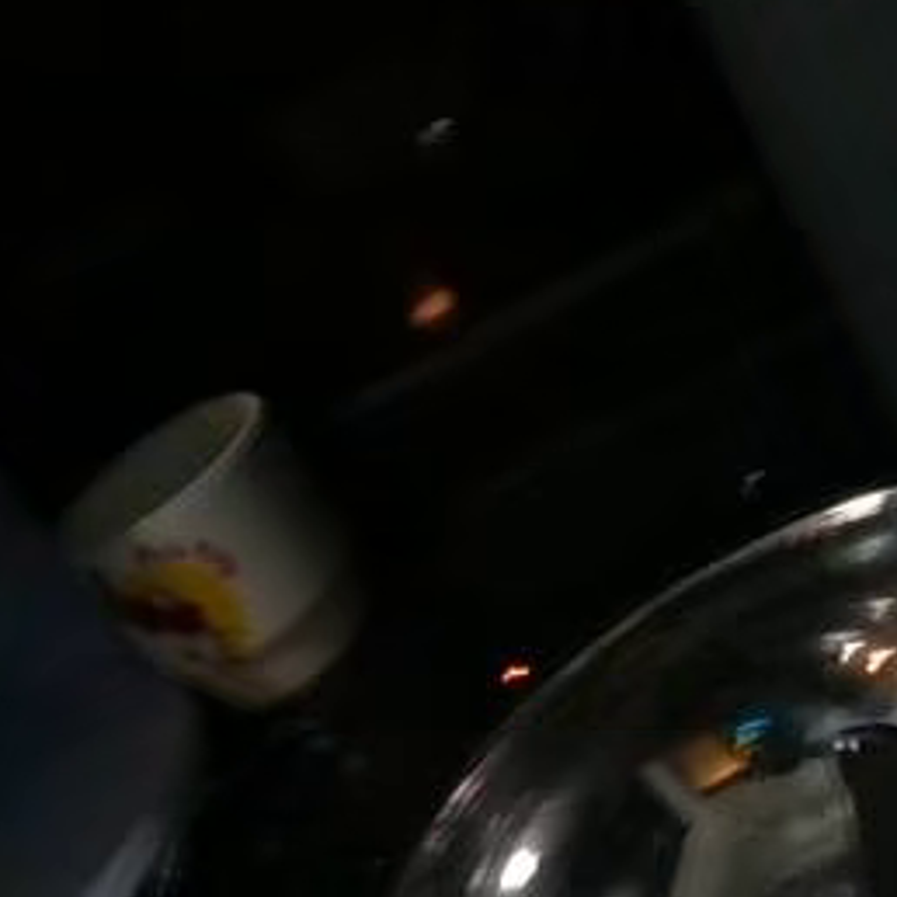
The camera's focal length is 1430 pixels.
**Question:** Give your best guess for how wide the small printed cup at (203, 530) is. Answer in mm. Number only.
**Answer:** 74

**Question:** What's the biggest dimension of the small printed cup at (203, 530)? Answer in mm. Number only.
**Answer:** 106

